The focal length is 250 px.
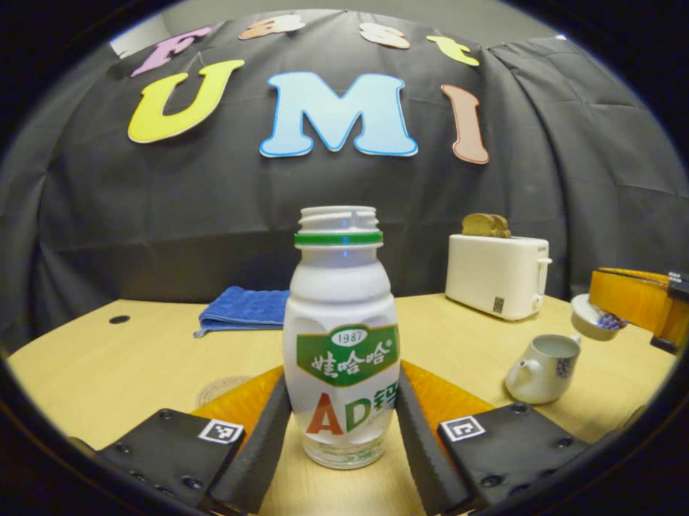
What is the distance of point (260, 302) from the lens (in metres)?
0.478

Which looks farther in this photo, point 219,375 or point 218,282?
point 218,282

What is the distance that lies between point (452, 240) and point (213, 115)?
692 mm

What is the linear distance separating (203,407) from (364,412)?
0.250 ft

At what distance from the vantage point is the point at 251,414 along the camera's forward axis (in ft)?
0.251

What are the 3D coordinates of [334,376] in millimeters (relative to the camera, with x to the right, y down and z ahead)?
(-4, 56, 89)

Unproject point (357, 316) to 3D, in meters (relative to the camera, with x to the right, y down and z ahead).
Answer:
(0.005, 0.025, 0.089)

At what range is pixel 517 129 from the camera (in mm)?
587

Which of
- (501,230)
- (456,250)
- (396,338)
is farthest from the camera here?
(456,250)

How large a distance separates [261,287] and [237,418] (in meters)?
0.479

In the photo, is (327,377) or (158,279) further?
(158,279)

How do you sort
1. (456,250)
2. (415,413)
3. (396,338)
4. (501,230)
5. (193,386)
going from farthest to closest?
(456,250), (501,230), (193,386), (396,338), (415,413)

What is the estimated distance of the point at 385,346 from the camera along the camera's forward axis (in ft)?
0.316

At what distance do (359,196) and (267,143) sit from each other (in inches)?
10.16

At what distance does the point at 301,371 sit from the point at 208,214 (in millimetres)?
509

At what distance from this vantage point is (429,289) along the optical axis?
1.947ft

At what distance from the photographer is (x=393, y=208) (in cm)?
54.4

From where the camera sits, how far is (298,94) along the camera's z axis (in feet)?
1.537

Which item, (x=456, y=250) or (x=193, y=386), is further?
(x=456, y=250)

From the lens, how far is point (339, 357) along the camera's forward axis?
0.291 feet

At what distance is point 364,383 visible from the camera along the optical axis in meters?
0.092

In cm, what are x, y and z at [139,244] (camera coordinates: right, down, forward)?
(-52.3, -4.0, 45.4)

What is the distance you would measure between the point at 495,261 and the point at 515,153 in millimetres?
526
